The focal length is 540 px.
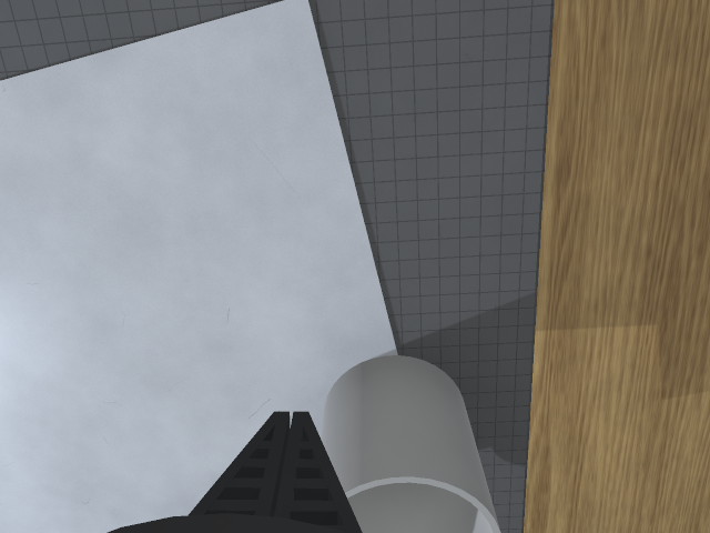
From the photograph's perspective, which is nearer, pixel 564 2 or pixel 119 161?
pixel 119 161

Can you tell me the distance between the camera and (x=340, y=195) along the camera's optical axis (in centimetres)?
27.5

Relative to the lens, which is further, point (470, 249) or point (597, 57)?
point (597, 57)

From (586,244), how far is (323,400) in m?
0.78

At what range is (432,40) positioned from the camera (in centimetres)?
24.9

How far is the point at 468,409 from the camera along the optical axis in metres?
0.32

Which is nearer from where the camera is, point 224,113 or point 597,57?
point 224,113

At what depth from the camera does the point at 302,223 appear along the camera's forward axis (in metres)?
0.28

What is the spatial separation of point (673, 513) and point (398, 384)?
3.985 ft

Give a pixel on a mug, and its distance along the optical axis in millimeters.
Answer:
[406,443], 238 millimeters

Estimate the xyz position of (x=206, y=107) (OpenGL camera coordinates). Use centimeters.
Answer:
(-7.1, 7.7, -26.0)

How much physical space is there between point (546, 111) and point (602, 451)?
1.06 metres

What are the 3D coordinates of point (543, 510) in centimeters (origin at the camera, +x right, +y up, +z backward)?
(41.0, -53.1, -117.9)

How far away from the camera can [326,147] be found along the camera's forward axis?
0.873 feet

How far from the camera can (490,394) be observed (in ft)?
1.05

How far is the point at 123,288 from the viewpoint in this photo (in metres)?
0.30

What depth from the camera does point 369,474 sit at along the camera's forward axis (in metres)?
0.23

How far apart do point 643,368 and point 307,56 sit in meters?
1.03
